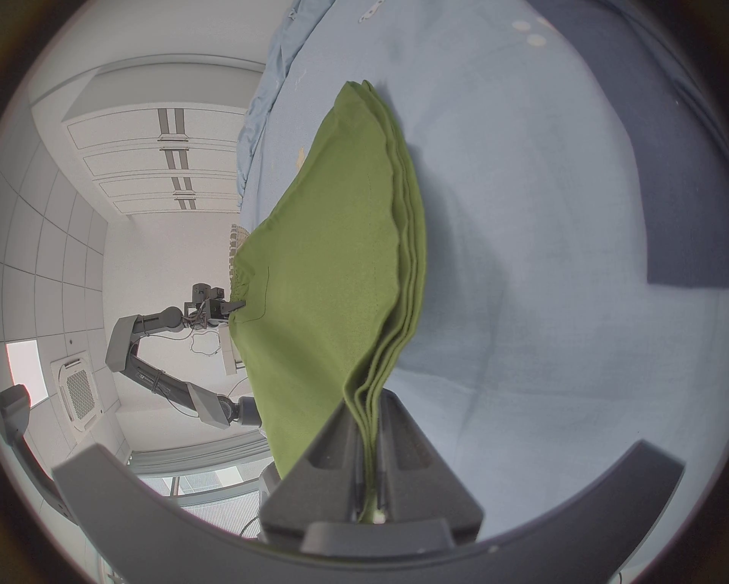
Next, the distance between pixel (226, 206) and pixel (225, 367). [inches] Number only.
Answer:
97
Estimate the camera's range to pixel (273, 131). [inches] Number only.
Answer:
16
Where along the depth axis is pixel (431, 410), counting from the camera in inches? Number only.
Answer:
4
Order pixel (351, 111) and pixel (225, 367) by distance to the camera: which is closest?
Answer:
pixel (351, 111)
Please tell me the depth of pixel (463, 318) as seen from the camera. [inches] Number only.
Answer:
4
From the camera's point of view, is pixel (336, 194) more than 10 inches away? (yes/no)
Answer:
No
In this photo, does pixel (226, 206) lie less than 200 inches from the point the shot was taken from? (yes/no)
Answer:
Yes
